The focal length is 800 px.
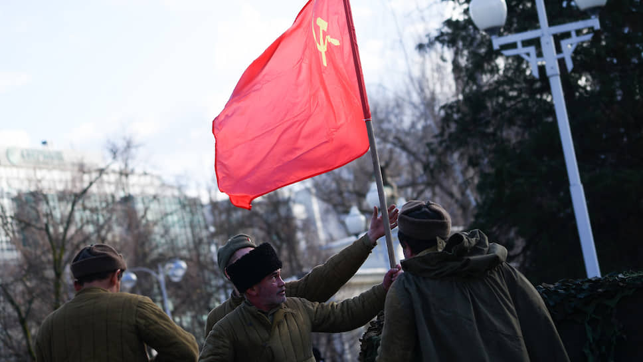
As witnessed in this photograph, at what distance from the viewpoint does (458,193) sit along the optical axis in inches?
1379

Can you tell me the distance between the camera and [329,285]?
16.8 feet

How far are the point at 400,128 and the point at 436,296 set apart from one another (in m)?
33.4

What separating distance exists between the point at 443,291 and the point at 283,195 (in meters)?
40.9

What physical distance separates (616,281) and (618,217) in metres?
10.1

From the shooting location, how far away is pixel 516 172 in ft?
48.4

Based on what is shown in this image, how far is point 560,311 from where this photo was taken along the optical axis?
4.38 metres

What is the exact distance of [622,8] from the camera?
1461cm

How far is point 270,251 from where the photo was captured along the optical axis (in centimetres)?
445

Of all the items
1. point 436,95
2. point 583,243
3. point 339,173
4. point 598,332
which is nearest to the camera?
point 598,332

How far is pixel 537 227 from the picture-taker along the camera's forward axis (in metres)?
14.6

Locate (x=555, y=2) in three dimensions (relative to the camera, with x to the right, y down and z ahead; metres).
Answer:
(4.56, -3.46, 15.66)

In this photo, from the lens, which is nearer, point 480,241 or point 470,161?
point 480,241

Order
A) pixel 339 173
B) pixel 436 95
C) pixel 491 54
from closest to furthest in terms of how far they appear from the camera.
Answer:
pixel 491 54 → pixel 436 95 → pixel 339 173

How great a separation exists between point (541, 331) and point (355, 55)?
257cm

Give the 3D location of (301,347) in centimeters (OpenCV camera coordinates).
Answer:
(-11, 89, 433)

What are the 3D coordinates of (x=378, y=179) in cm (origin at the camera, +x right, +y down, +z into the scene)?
(34, -1, 482)

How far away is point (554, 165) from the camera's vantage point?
14477 millimetres

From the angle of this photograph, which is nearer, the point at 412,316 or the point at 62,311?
the point at 412,316

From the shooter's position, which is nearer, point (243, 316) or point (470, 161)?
point (243, 316)

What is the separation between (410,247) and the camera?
3.82 m

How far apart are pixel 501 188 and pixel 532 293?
11457 millimetres

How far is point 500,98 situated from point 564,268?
15.2 ft
